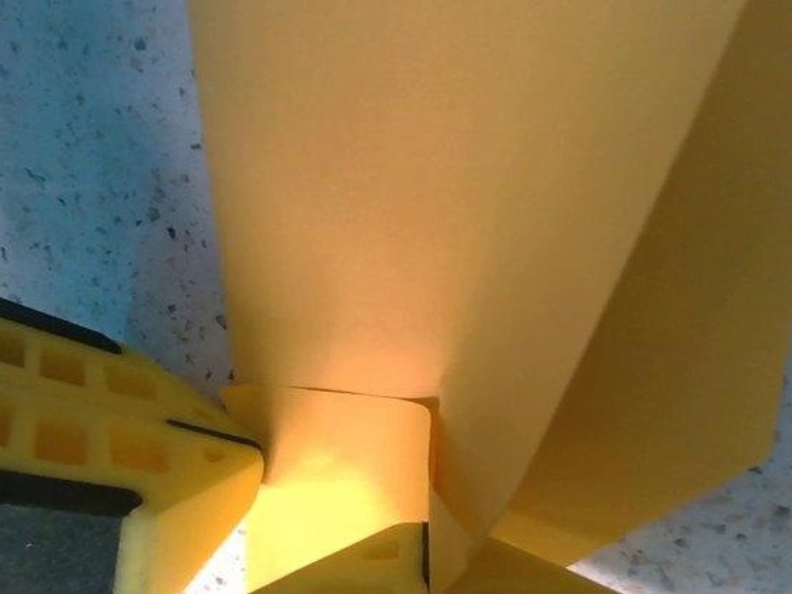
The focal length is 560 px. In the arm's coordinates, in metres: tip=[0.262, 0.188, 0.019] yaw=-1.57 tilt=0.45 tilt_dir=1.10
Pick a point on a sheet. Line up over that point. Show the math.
Sheet: at (482, 214)
Where the gripper would land: (459, 516)
Offset right in the picture ≈ 0.004 m
Offset up in the picture ≈ 0.055 m
Picture right, in the arm's axes = (cos(yaw), sin(yaw)) = (cos(-1.57), sin(-1.57)) = (0.001, -1.000)
Picture up, in the arm's axes = (-sin(yaw), cos(yaw)) = (1.000, 0.001)
Move = offset right × picture right + offset up × picture up = 0.004 × (0.001, -1.000) + 0.055 × (1.000, 0.001) = (0.055, -0.004) m
Goal = tip + move = (0.262, 0.188) + (0.055, -0.004) = (0.317, 0.184) m
Distance to move = √(0.055² + (-0.004)²) = 0.055 m
Lined up already (within 0.02 m)? 0.055 ≥ 0.02, so no
